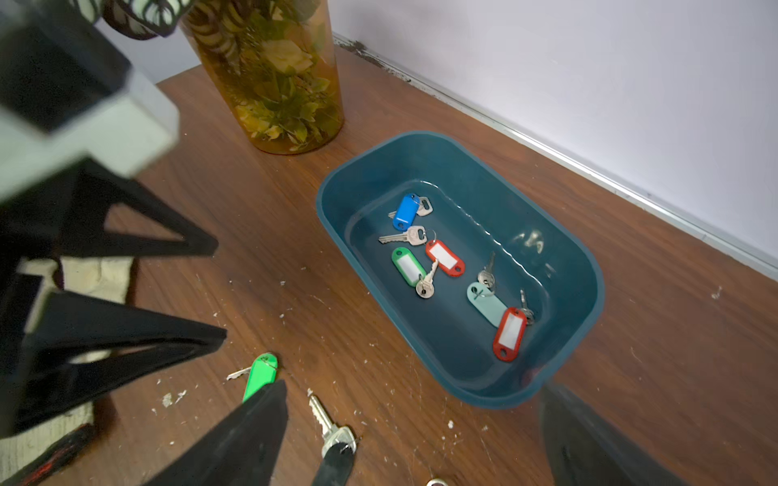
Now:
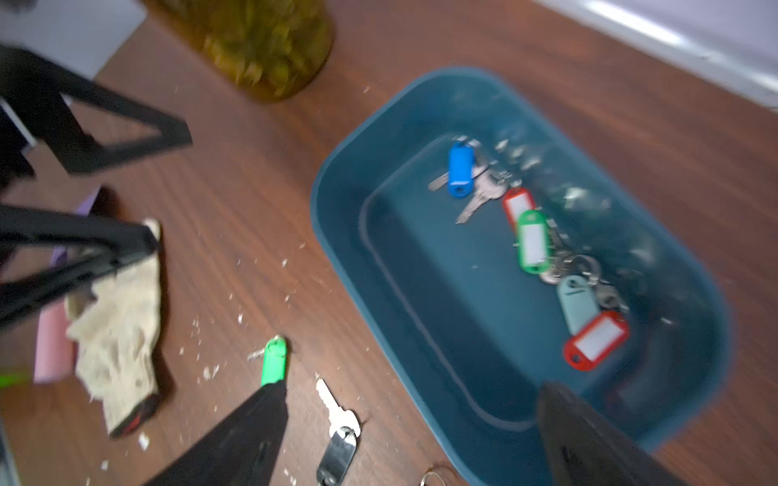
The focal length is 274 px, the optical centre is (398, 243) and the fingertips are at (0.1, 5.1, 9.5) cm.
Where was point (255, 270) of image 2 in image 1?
[249, 289]
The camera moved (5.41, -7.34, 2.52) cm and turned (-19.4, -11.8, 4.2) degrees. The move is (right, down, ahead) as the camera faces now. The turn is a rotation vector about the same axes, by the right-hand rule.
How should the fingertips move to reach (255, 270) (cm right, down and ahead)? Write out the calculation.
Same point in image 1: (249, 289)
Lens distortion: small
Corrected for the turn = (249, 289) rotated by (19.4, 11.8, -4.2) degrees = (316, 203)
Disparity in y = 203 - 270 = -67 px
Pixels from centre = 203 - 243 = -40 px
Depth = (focal length * move down - pixels from centre * move ahead) / disparity = (274 * (-7.34) - (-40) * 2.52) / (-67) = (-2011.16 - (-100.8)) / (-67) = -1910.36 / (-67) = 28.5 cm
Right of the camera: about -15.0 cm
Down from the camera: about 2.6 cm
From the fingertips = (right, down, depth) - fingertips = (-15.0, 2.6, 28.5) - (0.1, 5.1, 9.5) = (-15.1, -2.5, 19.0) cm
Would closing now pinch that exact spot? no
